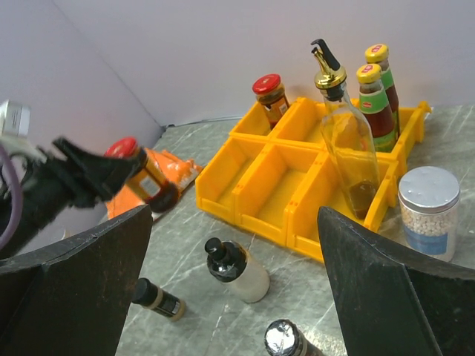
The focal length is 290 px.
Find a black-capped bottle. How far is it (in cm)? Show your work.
Position in the image: (231, 265)
Opposite edges: (222, 283), (249, 253)
Apparent size = √((249 − 222)² + (283 − 253)²) = 40 px
True size ≈ 5.8 cm
Depth = focal length × true size ÷ apparent size = 290 × 5.8 ÷ 40 = 42.0 cm
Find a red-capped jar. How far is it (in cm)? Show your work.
Position in the image: (268, 88)
Opposite edges: (262, 105), (284, 94)
Apparent size = √((284 − 262)² + (105 − 94)²) = 25 px
True size ≈ 5.4 cm
Depth = focal length × true size ÷ apparent size = 290 × 5.4 ÷ 25 = 62.6 cm
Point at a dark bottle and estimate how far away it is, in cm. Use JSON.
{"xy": [149, 294], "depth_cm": 45.9}
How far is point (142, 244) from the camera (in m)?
0.138
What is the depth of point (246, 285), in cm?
43.8
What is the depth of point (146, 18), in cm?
70.0
